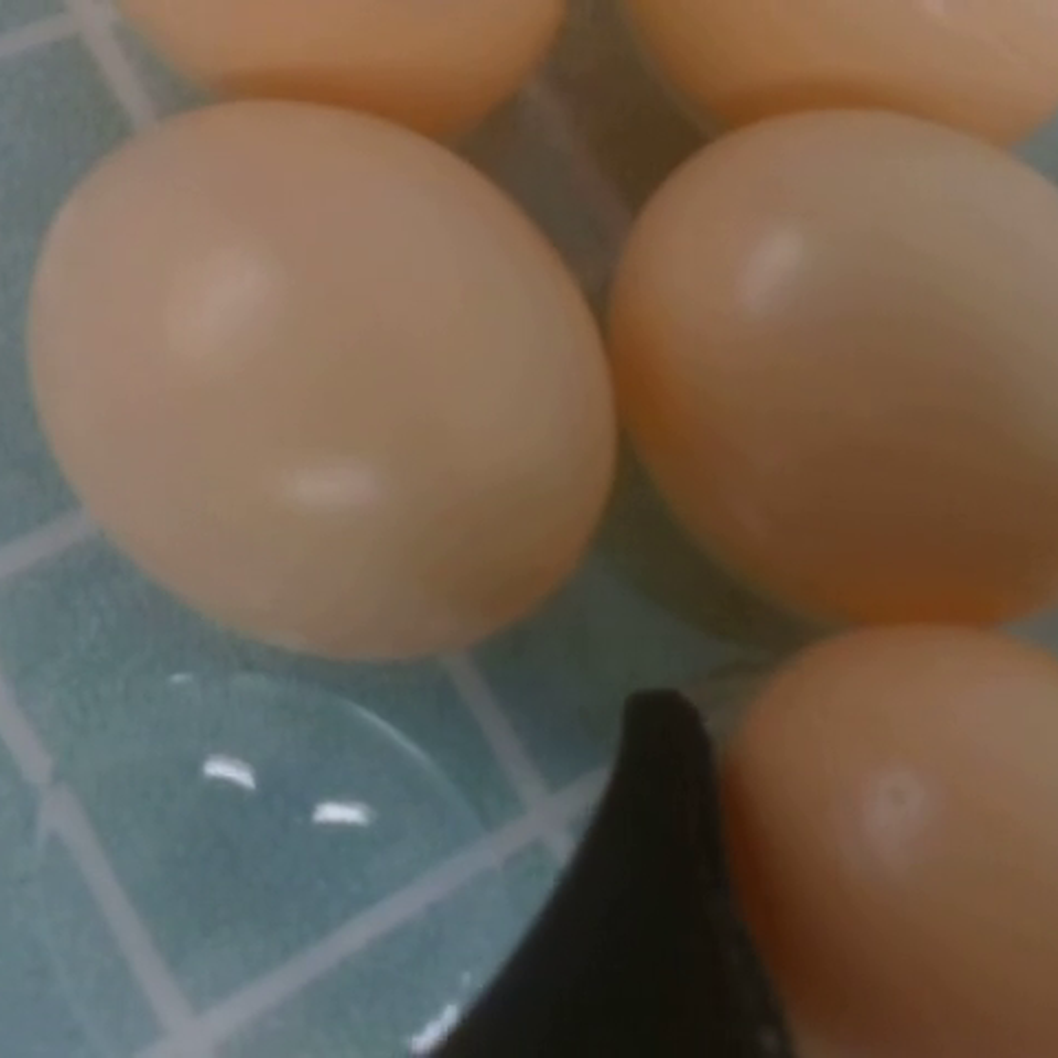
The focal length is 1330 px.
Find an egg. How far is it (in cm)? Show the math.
Position in the image: (325, 386)
Edge pixels: (95, 170), (549, 591)
Size in the image = √((549 - 95)² + (591 - 170)²) = 619 px
True size ≈ 5.2 cm
Distance = focal length × true size / size in the image = 1330 × 5.2 / 619 = 11.2 cm
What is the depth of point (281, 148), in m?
0.106
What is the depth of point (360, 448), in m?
0.102
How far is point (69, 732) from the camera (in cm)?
13.0
